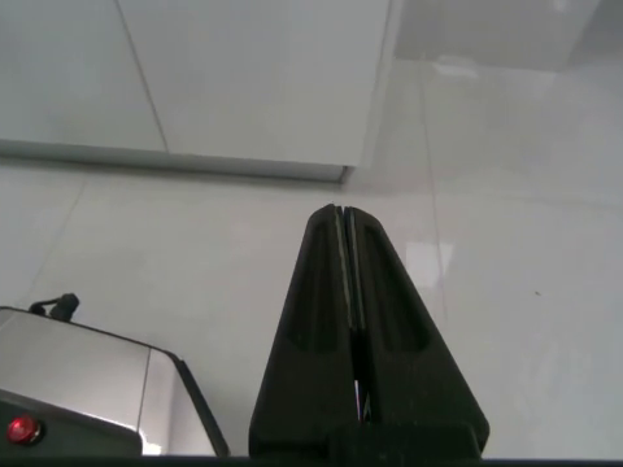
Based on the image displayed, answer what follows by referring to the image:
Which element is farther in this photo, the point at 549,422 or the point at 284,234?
the point at 284,234

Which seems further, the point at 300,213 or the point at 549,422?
the point at 300,213

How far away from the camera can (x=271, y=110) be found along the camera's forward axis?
0.784m

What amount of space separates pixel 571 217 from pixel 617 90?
0.590 metres

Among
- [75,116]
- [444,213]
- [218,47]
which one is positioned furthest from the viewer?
[444,213]

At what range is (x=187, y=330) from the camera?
0.768 m

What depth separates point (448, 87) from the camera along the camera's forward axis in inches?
48.24

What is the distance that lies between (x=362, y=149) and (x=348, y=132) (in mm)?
55

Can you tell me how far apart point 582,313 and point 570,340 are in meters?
0.073

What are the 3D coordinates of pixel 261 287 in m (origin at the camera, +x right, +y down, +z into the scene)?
(-0.097, 0.105, 0.825)

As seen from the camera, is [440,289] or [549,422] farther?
[440,289]

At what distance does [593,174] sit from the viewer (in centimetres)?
107.4

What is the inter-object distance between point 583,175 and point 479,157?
265 mm

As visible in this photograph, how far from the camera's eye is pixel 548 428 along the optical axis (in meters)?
0.718

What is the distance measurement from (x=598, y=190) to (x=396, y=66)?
2.103ft

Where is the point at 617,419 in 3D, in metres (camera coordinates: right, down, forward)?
(0.533, 0.325, 0.735)

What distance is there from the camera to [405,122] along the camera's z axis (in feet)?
3.717

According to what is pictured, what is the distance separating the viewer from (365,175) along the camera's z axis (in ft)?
3.328

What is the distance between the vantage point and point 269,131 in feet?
2.712

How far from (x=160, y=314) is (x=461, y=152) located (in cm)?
81.2

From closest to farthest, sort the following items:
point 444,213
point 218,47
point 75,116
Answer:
1. point 218,47
2. point 75,116
3. point 444,213

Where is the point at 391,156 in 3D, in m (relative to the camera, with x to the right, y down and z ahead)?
(0.199, -0.192, 1.059)

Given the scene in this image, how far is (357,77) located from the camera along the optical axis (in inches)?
28.06
